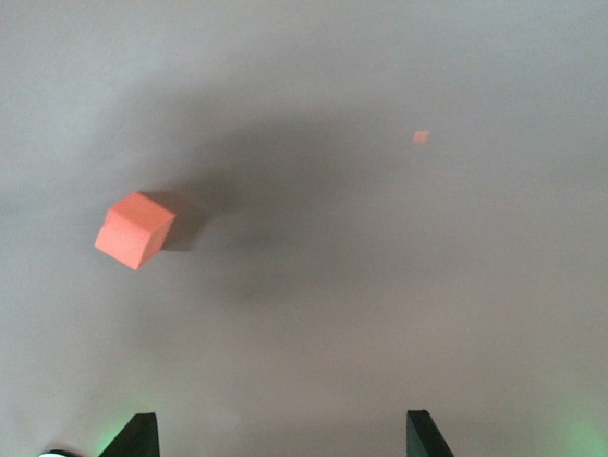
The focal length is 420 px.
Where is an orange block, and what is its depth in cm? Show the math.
Location: (137, 224)
Opposite edges: (117, 259), (152, 200)
Size in pixels = sqrt((152 - 117)^2 + (259 - 200)^2) = 69 px
Physical size ≈ 8.6 cm
Depth = focal length * physical size / size in pixels = 420 * 8.6 / 69 = 52.3 cm
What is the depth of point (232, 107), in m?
0.471
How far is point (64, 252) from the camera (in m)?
0.615
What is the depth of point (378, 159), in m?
0.466
